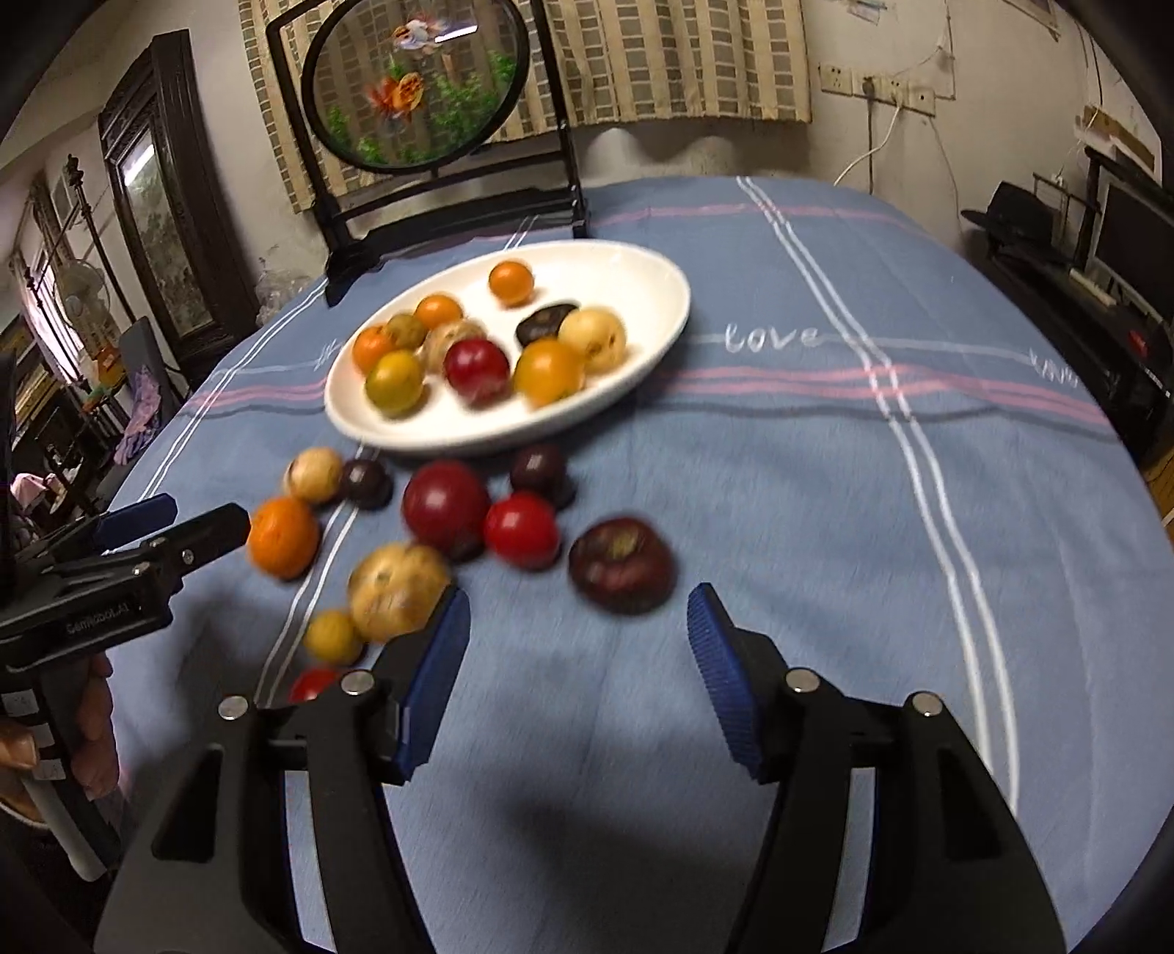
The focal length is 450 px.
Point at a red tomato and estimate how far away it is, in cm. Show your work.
Location: (519, 525)
Opposite edges: (522, 492), (522, 568)
Apparent span = 568 - 492 = 76 px
Real span ~ 3.1 cm
Depth = focal length * real span / apparent span = 450 * 3.1 / 76 = 18.4 cm
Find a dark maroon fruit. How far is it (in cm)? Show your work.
Location: (621, 564)
Opposite edges: (590, 528), (655, 607)
Apparent span = sqrt((655 - 590)**2 + (607 - 528)**2) = 102 px
Real span ~ 3.9 cm
Depth = focal length * real span / apparent span = 450 * 3.9 / 102 = 17.2 cm
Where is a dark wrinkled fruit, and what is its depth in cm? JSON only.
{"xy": [544, 323], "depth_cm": 27.3}
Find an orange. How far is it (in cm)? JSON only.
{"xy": [438, 310], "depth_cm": 31.3}
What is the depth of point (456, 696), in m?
0.153
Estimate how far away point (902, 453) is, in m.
0.184
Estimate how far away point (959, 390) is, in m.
0.193
